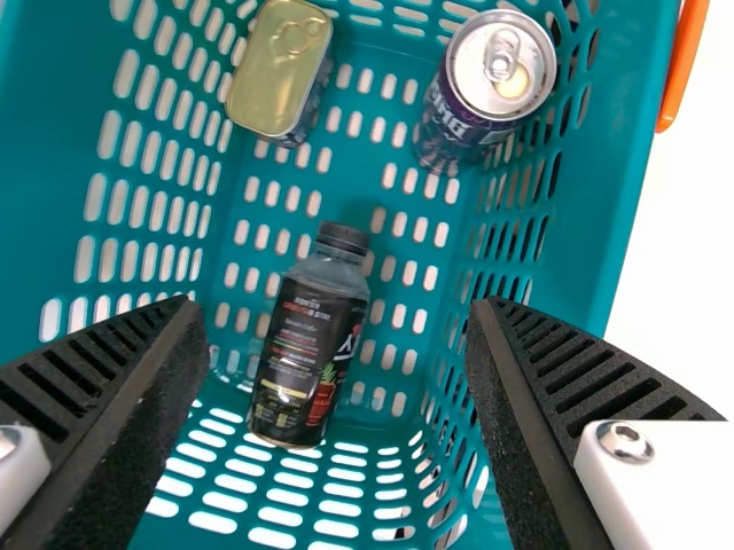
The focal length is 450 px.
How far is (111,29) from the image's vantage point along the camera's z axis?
0.711 ft

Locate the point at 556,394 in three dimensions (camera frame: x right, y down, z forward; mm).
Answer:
(35, 23, 82)

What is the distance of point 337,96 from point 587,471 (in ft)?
1.164

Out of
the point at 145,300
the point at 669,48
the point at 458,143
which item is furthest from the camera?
the point at 145,300

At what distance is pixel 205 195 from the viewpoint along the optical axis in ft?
1.104

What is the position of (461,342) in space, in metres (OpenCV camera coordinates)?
(0.063, 0.050, 0.300)

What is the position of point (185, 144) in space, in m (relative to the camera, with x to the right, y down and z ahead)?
(-0.122, -0.083, 0.299)

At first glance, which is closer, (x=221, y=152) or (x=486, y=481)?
(x=486, y=481)

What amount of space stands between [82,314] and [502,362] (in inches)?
9.38

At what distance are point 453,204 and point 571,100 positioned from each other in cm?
15.0

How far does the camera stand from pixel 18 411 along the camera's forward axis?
2.99 inches

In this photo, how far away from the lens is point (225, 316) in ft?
1.245

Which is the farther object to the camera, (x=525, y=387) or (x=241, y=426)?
(x=241, y=426)

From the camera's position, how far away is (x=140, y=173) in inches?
10.40

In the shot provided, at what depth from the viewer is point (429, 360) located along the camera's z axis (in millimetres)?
364

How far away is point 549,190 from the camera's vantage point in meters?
0.231

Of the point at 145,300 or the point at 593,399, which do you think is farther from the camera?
the point at 145,300

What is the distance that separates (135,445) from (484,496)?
0.188 metres

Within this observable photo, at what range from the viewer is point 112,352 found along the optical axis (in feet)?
0.307

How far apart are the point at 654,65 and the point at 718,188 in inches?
4.17

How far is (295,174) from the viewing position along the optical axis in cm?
37.3

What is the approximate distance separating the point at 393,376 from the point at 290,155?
204 millimetres

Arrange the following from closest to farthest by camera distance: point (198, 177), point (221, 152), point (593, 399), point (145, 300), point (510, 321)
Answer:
point (593, 399), point (510, 321), point (145, 300), point (198, 177), point (221, 152)
